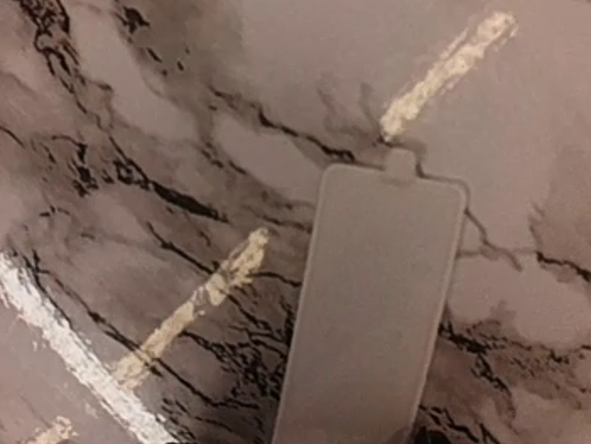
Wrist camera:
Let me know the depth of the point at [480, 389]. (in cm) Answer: About 9.8 centimetres
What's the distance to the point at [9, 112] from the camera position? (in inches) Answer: About 3.8 inches
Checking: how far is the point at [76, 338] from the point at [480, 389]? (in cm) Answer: About 7.3 centimetres
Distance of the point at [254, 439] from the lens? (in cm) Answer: About 10.1 centimetres
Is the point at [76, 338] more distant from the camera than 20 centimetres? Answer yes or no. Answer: No
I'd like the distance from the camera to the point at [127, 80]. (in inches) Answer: About 3.7 inches
